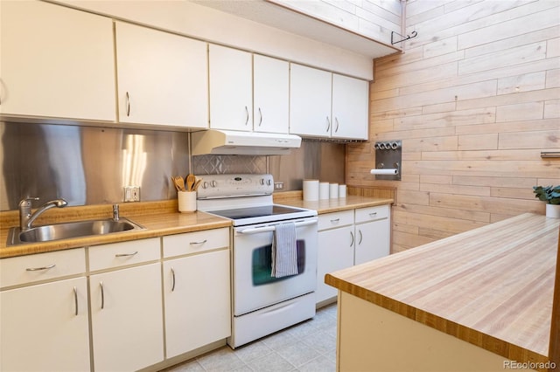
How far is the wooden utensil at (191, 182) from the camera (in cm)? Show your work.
Endpoints: (190, 173), (190, 191)
Physical size ≈ 13.4 cm
Size in pixels = 191 - 173 = 18 px
Focal length ≈ 320 px
Distance = focal length * physical size / size in pixels = 320 * 13.4 / 18 = 238.2 cm
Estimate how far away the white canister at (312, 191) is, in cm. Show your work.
Endpoints: (310, 179), (310, 201)
Physical size ≈ 22.4 cm
Size in pixels = 201 - 179 = 22 px
Distance = focal length * physical size / size in pixels = 320 * 22.4 / 22 = 325.8 cm
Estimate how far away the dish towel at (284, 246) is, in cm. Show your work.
Endpoints: (282, 223), (284, 277)
Physical size ≈ 38.5 cm
Size in pixels = sqrt((284 - 282)^2 + (277 - 223)^2) = 54 px
Distance = focal length * physical size / size in pixels = 320 * 38.5 / 54 = 228.1 cm
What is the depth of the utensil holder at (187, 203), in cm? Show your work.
Endpoints: (187, 190), (187, 213)
Physical size ≈ 17.0 cm
Size in pixels = 213 - 190 = 23 px
Distance = focal length * physical size / size in pixels = 320 * 17.0 / 23 = 236.5 cm
